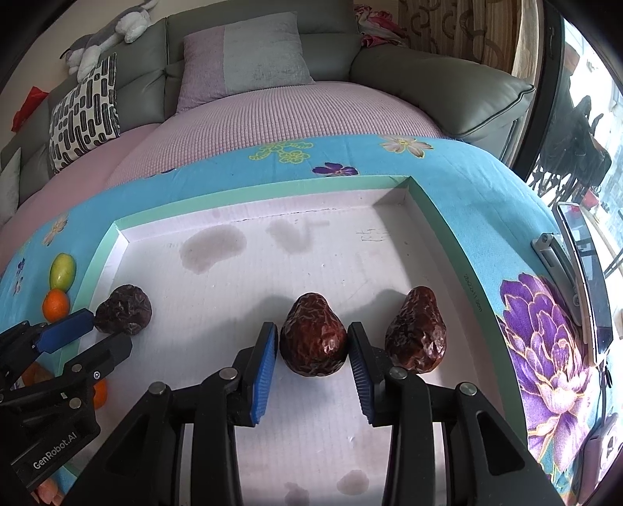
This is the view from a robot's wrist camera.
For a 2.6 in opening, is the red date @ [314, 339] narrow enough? Yes
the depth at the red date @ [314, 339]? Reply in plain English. About 4.0 in.
